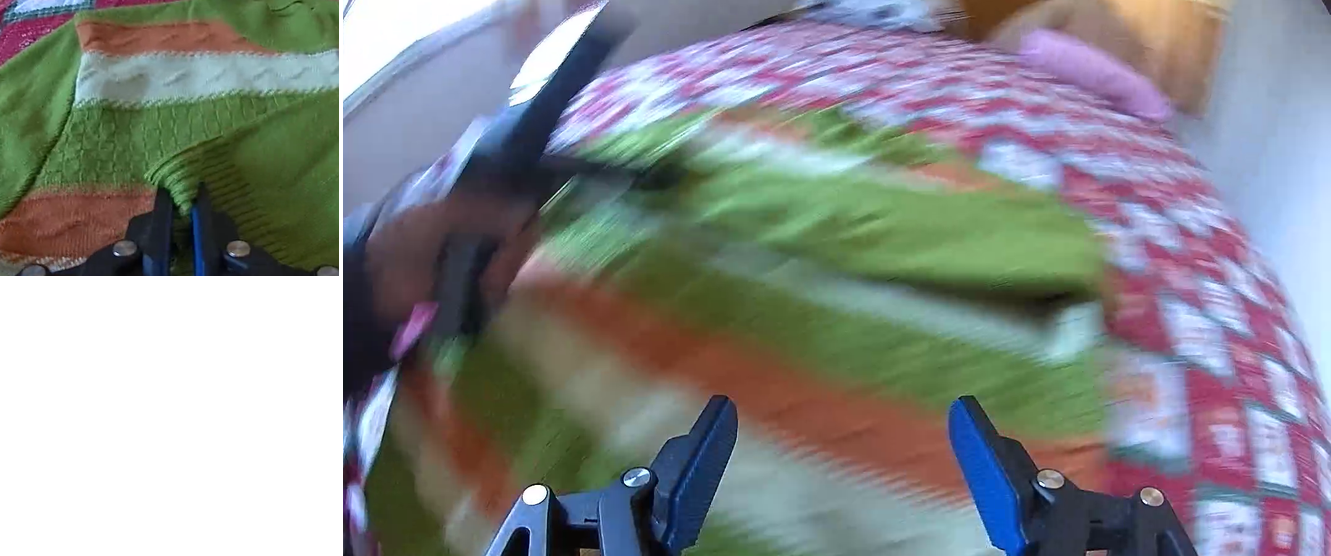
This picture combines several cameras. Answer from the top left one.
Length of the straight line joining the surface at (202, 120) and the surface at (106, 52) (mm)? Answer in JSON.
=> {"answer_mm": 79}
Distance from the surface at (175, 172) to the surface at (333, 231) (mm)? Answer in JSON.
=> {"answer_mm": 77}
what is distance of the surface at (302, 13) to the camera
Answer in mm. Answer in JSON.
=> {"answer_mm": 218}
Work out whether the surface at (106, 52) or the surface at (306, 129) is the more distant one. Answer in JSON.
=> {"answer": "surface at (106, 52)"}
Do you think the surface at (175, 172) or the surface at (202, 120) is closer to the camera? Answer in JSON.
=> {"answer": "surface at (175, 172)"}
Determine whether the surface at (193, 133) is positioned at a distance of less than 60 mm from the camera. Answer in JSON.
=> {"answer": false}
